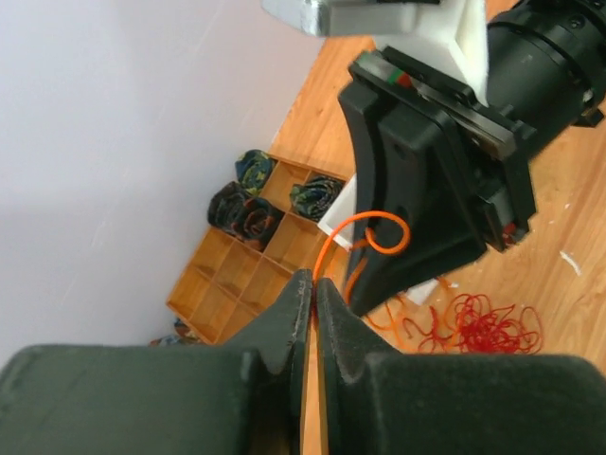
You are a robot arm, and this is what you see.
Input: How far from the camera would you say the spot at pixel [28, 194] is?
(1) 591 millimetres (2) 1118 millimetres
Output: (1) 591 millimetres
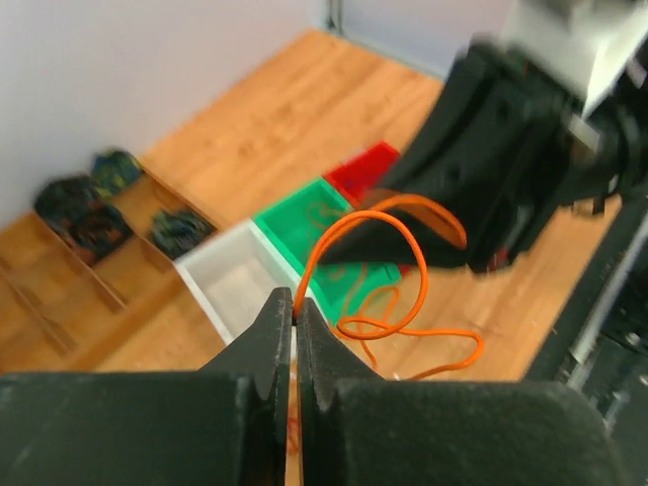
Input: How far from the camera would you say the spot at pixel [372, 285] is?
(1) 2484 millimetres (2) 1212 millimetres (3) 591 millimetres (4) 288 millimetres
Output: (3) 591 millimetres
